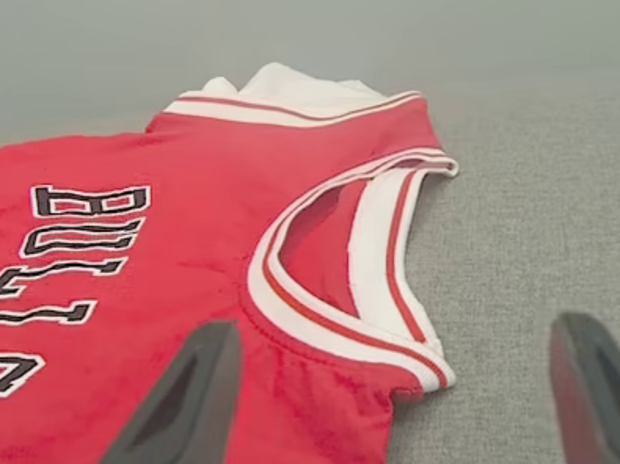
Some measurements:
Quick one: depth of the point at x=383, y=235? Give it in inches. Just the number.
12.2
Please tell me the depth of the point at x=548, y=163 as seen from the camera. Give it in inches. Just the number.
13.8
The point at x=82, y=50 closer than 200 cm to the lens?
yes
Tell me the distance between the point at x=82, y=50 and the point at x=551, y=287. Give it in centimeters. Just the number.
68.5
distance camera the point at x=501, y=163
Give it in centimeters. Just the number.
35.7
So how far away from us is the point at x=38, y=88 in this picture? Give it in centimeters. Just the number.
87.8
